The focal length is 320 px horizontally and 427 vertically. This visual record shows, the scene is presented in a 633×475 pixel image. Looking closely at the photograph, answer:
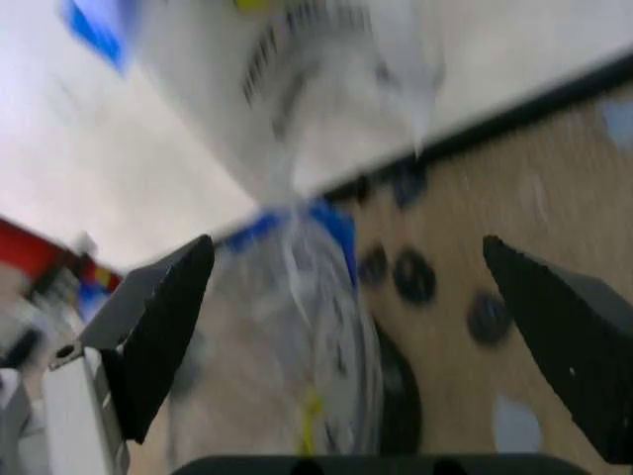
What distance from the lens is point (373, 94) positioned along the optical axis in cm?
40.2

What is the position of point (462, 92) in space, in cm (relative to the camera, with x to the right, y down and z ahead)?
(21.7, -16.4, 46.6)

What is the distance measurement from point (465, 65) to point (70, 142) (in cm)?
64.3

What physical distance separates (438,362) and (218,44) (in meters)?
0.432

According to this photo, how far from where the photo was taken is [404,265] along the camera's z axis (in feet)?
1.802

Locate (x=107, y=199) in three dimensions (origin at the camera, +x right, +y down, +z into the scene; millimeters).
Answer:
(-435, -68, 670)

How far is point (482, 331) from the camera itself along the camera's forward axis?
45.5cm

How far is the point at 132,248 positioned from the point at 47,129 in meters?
0.332

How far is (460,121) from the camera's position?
50.3 cm

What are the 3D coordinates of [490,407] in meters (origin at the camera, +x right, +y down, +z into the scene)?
(0.232, 0.163, 0.421)

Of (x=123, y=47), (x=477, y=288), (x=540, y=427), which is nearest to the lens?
(x=123, y=47)

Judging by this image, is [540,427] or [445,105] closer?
[540,427]

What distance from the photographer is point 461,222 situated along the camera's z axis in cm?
51.8

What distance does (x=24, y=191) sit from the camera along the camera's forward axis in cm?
65.4

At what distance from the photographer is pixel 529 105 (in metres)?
0.478

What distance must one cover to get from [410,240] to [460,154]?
5.39 inches

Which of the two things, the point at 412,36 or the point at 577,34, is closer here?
the point at 412,36

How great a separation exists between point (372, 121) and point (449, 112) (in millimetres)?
117

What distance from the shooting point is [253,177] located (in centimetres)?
41.7

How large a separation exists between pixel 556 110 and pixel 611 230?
15.4 centimetres

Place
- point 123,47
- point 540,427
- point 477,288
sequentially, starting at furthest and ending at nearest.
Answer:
1. point 477,288
2. point 540,427
3. point 123,47

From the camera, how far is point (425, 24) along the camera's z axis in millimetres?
283

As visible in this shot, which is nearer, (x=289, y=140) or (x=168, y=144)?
(x=289, y=140)
